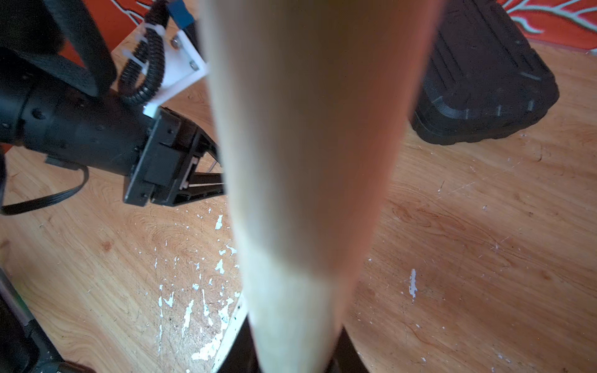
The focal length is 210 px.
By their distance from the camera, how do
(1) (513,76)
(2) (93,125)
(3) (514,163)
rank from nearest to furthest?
1. (2) (93,125)
2. (1) (513,76)
3. (3) (514,163)

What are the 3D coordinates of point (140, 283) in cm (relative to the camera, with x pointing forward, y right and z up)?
(28.4, -20.6, -12.8)

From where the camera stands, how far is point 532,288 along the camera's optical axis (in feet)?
0.732

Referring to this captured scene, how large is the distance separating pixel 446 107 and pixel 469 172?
94mm

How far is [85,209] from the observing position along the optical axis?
0.342 metres

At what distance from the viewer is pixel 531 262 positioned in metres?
0.231

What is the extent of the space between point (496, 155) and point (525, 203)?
6.3 cm

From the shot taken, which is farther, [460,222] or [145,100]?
[460,222]

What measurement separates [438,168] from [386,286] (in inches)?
6.42

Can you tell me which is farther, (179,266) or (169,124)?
(179,266)

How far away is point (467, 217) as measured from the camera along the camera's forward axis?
25.8 centimetres

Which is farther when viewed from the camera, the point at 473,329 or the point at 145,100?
the point at 473,329

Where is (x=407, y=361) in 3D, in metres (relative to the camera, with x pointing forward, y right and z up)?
(0.215, 0.119, -0.172)

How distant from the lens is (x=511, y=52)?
0.252 metres

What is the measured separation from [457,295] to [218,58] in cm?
30.6

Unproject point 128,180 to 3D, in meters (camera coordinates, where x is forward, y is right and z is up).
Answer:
(0.161, -0.126, 0.001)

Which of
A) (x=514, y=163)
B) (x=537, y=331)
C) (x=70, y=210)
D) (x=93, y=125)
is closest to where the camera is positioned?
(x=93, y=125)

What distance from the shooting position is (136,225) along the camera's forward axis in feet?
1.040

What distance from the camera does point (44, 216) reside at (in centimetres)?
34.8

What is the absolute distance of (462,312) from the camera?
0.735 ft

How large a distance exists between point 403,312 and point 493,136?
24.2cm

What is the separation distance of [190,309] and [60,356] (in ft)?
0.572

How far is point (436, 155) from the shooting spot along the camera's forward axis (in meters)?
0.292
